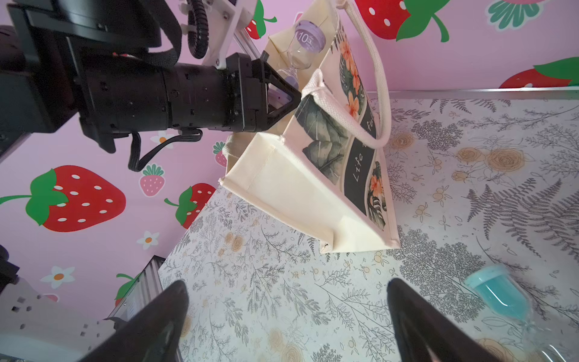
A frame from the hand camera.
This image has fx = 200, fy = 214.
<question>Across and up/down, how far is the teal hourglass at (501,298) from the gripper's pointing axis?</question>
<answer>It's 227mm right and 114mm down.</answer>
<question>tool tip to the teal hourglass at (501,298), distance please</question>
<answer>Something like 266mm.</answer>
